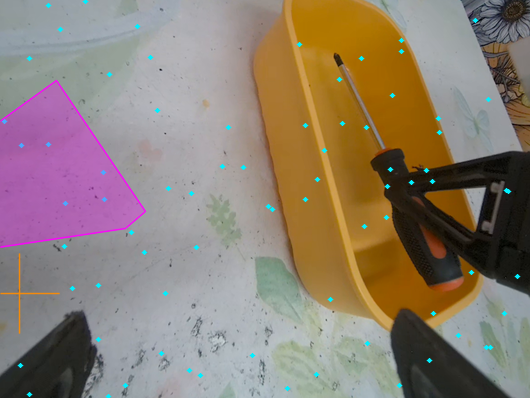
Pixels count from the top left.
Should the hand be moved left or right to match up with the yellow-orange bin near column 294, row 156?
right
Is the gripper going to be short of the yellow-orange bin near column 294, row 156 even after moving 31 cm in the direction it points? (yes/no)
no
